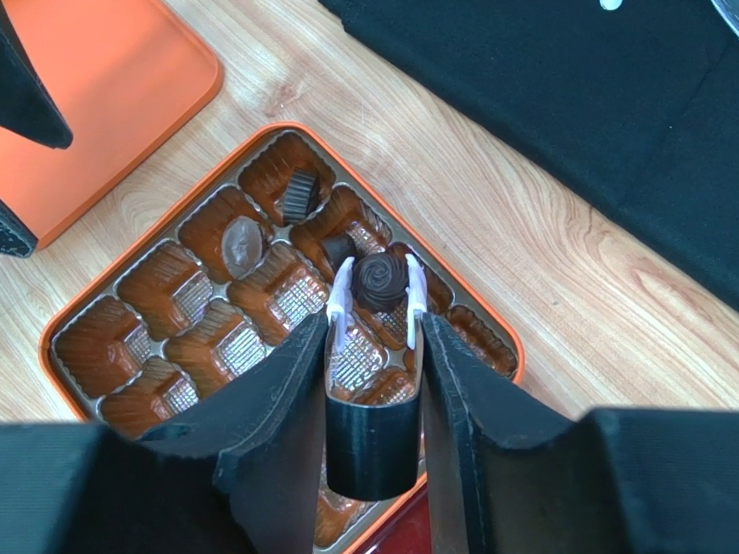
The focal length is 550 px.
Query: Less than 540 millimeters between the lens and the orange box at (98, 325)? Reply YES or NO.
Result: YES
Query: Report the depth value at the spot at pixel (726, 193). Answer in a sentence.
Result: The distance between the camera and the spot at pixel (726, 193) comes out to 300 millimeters.
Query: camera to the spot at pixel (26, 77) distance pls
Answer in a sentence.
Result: Seen from the camera, the spot at pixel (26, 77) lies at a depth of 255 millimeters.
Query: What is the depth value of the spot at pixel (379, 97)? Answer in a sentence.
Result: From where the picture was taken, the spot at pixel (379, 97) is about 345 millimeters away.
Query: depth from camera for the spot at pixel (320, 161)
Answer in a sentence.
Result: Relative to the camera, the spot at pixel (320, 161) sits at a depth of 291 millimeters.
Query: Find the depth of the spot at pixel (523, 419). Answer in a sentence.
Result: The distance between the lens and the spot at pixel (523, 419) is 77 millimeters.
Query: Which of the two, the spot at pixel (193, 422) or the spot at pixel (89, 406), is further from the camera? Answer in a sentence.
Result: Looking at the spot at pixel (193, 422) and the spot at pixel (89, 406), the one further back is the spot at pixel (89, 406).
